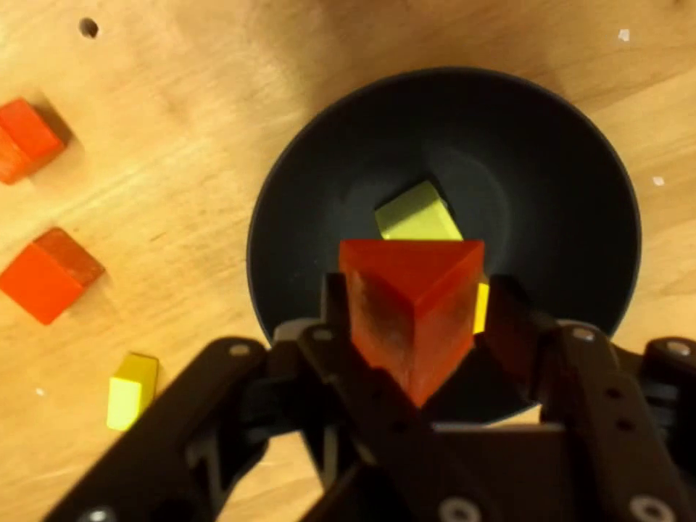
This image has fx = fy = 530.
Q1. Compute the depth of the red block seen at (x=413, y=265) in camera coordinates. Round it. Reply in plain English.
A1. The distance from the camera to the red block seen at (x=413, y=265) is 16 cm.

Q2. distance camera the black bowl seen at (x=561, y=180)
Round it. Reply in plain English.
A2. Measured from the camera, the black bowl seen at (x=561, y=180) is 26 cm away.

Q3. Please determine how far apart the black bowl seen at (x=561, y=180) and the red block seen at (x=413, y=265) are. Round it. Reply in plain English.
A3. The red block seen at (x=413, y=265) lies at a distance from the black bowl seen at (x=561, y=180) of about 13 cm.

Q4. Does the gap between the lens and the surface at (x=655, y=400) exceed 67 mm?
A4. Yep

